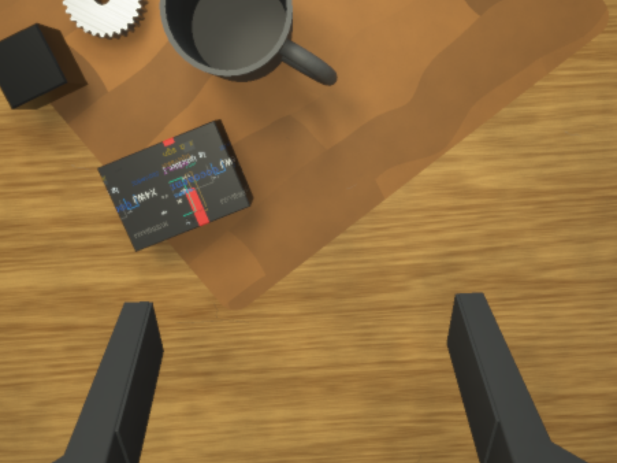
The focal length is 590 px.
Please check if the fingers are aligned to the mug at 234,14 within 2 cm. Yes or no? No
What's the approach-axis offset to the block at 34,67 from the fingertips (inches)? 10.2 in
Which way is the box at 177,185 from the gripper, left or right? Left
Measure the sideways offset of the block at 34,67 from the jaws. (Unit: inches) Left: 6.4 in
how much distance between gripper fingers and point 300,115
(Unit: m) 0.297 m
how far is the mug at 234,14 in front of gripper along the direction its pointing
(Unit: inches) 12.1 in
